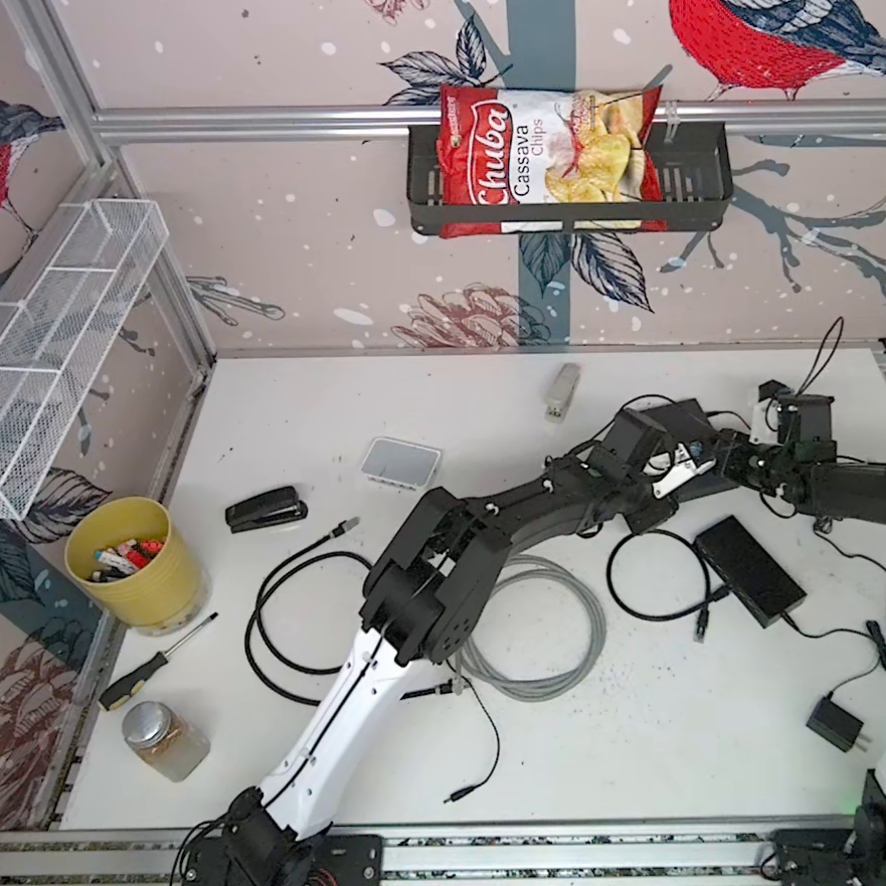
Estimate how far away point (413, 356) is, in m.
1.269
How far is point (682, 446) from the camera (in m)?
0.928
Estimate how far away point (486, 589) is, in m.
0.627
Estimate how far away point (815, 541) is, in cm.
100.4
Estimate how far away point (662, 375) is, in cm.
120.1
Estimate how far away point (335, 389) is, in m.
1.195
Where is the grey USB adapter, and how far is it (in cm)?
(564, 381), 114.7 cm
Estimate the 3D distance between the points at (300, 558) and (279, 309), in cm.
44.8
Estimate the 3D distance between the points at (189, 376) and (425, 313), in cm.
42.9
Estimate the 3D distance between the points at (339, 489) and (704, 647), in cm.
54.4
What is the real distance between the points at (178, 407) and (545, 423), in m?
0.618
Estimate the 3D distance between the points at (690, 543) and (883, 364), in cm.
54.0
